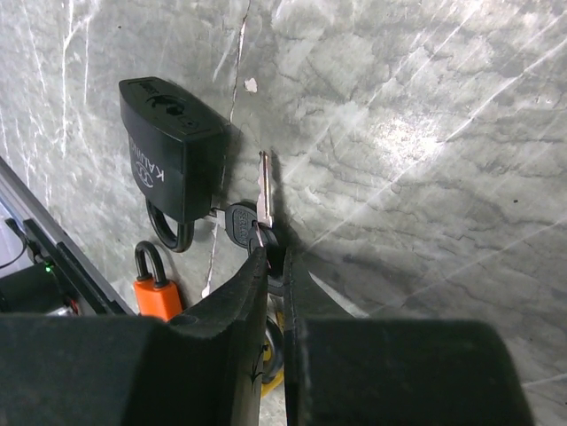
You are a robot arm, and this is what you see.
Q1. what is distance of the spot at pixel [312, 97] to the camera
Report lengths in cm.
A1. About 12.1 cm.

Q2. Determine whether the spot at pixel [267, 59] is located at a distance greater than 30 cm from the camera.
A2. No.

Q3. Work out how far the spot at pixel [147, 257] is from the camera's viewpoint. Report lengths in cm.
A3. About 26.1 cm.

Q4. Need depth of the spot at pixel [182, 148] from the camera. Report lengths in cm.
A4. About 13.7 cm.

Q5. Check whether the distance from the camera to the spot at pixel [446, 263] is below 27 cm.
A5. Yes.

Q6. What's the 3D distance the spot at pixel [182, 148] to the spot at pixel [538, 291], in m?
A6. About 0.128 m.

